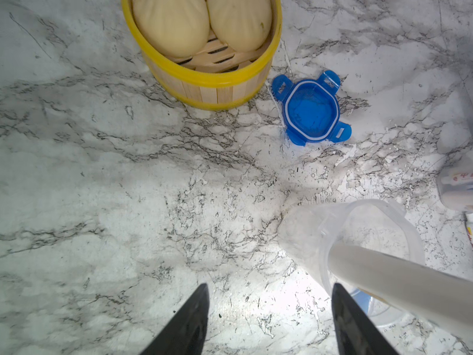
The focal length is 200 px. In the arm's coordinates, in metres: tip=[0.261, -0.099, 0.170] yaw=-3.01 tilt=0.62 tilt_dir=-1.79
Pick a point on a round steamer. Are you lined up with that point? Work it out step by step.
Round steamer: at (202, 83)
Going straight down, the gripper lands at: (236, 239)
Offset right in the picture ≈ -0.040 m
Offset up in the picture ≈ 0.152 m
Picture right, in the arm's axes = (cos(yaw), sin(yaw)) = (cos(-3.01), sin(-3.01)) = (-0.991, -0.131)
Picture up, in the arm's axes = (-sin(yaw), cos(yaw)) = (0.131, -0.991)
Move = offset right × picture right + offset up × picture up = -0.040 × (-0.991, -0.131) + 0.152 × (0.131, -0.991) = (0.060, -0.145) m
Target = tip + move = (0.261, -0.099) + (0.060, -0.145) = (0.321, -0.244) m
Length of the move = √(0.060² + (-0.145)²) = 0.157 m
Lined up (within 0.02 m)? 0.157 ≥ 0.02, so no
